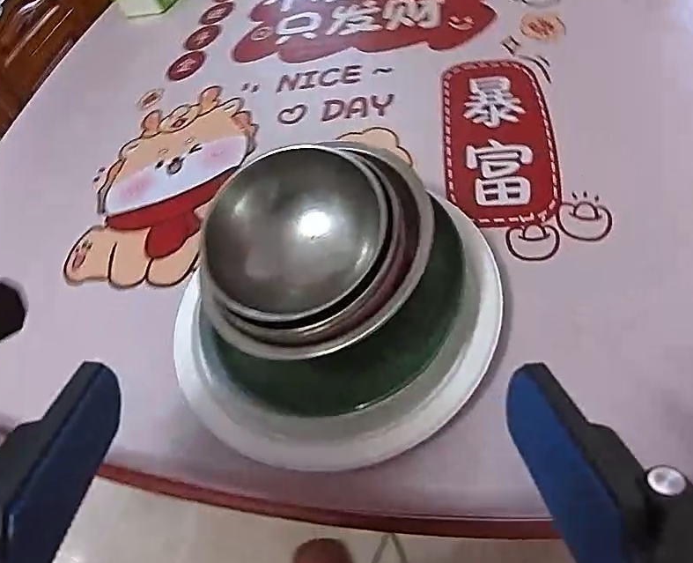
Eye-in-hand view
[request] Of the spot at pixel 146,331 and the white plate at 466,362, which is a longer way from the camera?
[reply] The spot at pixel 146,331
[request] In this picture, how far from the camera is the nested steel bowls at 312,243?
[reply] 29.4 centimetres
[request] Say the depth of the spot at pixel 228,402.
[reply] 33.3 centimetres
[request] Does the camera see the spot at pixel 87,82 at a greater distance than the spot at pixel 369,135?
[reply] Yes
